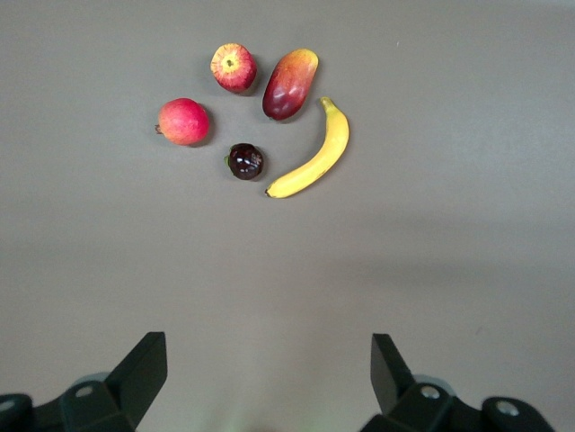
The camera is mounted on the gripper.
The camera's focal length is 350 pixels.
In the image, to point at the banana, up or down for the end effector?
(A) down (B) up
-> (B) up
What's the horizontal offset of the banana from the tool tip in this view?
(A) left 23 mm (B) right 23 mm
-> (B) right 23 mm
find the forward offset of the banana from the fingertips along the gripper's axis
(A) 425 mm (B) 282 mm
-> (A) 425 mm
